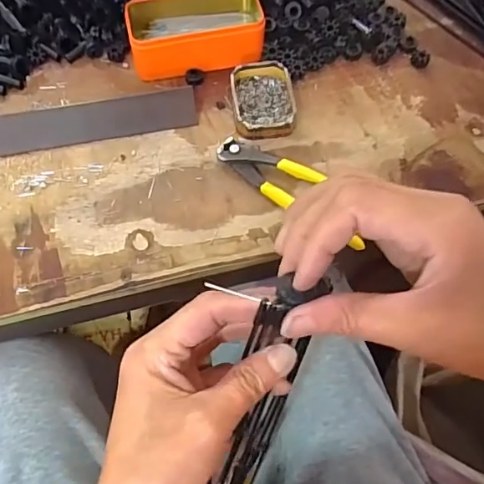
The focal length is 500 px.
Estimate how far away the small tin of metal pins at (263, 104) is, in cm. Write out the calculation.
Edge pixels: (262, 61), (262, 138)
Physical span ≈ 8.0 cm
Apparent span = 138 − 61 = 77 px
Depth = focal length × physical span / apparent span = 500 × 8.0 / 77 = 51.9 cm
